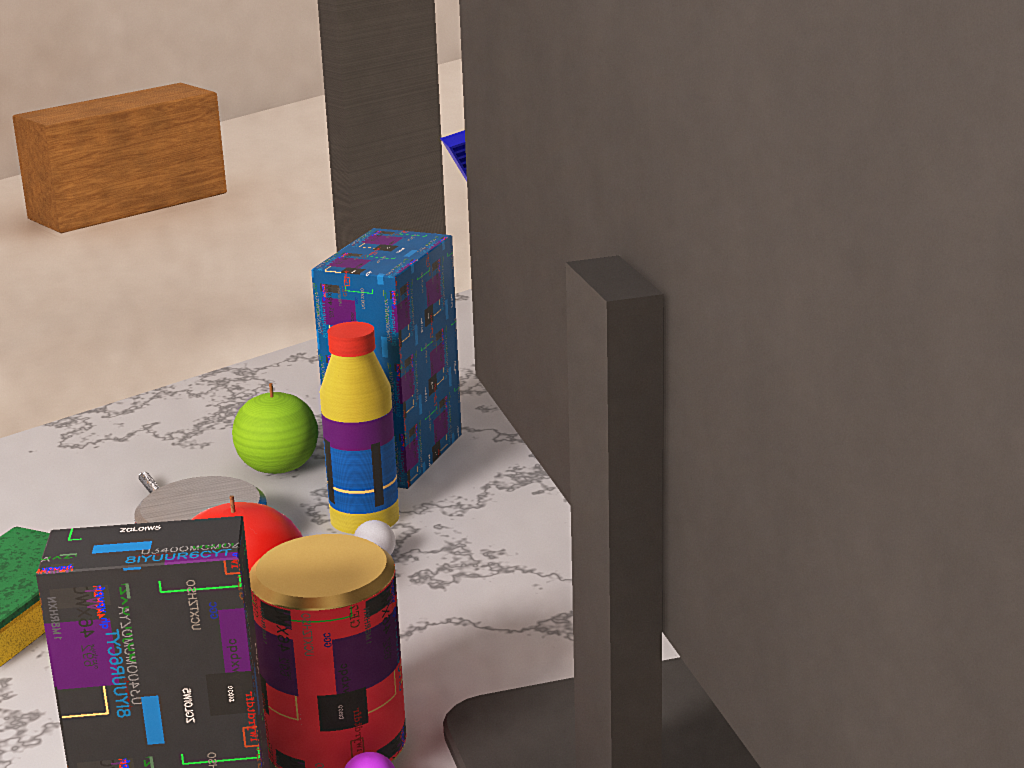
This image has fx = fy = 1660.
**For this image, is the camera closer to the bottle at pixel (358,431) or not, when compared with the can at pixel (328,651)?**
Nope

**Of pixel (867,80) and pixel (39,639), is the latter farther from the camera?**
Yep

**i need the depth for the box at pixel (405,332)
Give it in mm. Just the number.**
1128

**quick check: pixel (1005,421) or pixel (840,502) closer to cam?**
pixel (1005,421)

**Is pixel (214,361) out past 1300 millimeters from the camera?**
Yep

